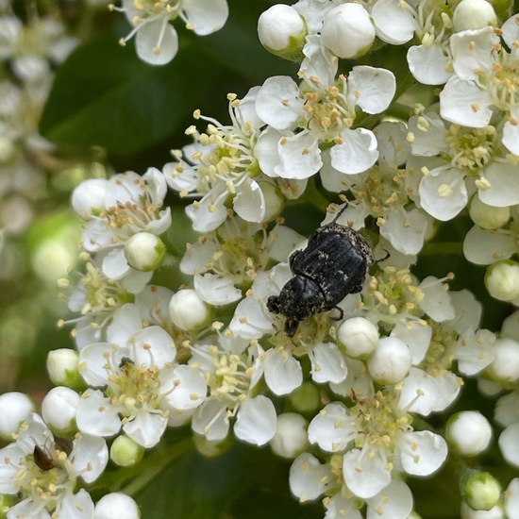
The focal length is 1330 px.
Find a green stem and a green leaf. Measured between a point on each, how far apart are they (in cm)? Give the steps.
Green stem: at (142, 470), depth ≈ 7.2 cm
Green leaf: at (123, 96), depth ≈ 8.8 cm
Difference in the image plane ≈ 2.2 cm
Depth difference = 8.8 - 7.2 = 1.6 cm
Distance = √(difference in the image plane² + depth difference²) = √(2.2² + 1.6²) = 2.7 cm
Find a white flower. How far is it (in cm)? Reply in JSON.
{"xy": [225, 168], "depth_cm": 6.9}
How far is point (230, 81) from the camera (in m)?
0.09
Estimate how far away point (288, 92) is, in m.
0.07
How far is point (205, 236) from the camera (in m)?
0.07
